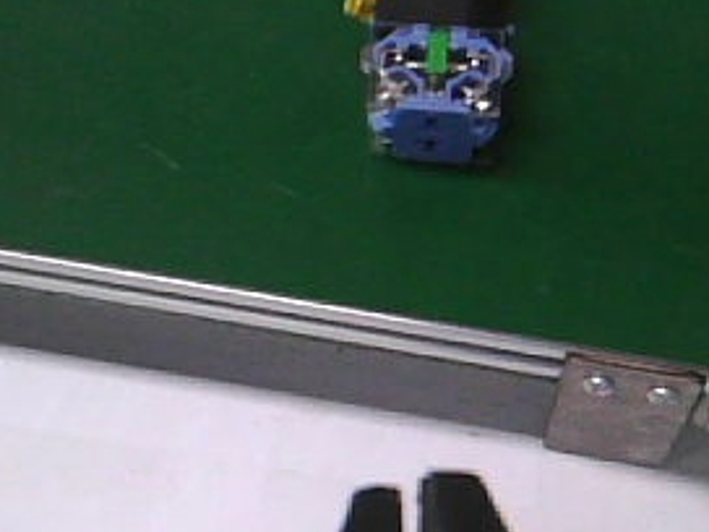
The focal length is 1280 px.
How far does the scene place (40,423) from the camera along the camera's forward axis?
0.371 meters

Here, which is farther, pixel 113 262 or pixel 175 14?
pixel 175 14

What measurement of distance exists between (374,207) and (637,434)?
0.093 m

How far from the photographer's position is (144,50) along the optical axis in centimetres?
33.8

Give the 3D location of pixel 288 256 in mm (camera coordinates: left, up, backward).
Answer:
(16, 2, -314)

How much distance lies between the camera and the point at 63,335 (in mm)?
358

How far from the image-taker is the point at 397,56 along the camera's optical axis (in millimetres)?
302

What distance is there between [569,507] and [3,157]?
0.583 ft

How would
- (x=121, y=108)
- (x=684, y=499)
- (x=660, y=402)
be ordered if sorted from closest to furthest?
(x=660, y=402)
(x=121, y=108)
(x=684, y=499)

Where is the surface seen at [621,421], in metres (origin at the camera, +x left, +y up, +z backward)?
(-0.069, -0.040, -0.330)

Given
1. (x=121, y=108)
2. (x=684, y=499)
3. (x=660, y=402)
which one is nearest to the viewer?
(x=660, y=402)

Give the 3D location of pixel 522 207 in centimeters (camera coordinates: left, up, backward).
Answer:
(-4.2, 1.5, -31.7)

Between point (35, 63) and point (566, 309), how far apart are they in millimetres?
151

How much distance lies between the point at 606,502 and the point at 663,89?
0.115m

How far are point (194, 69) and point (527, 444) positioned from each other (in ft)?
0.460

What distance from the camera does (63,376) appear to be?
1.236ft

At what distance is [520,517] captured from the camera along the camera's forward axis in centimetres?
35.6

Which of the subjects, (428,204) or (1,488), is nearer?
(428,204)

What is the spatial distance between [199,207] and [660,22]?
13.2 cm

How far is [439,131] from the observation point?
307 millimetres

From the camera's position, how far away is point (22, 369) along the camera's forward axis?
37.8 cm

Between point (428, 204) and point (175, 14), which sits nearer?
point (428, 204)

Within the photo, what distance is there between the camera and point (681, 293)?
1.007 feet
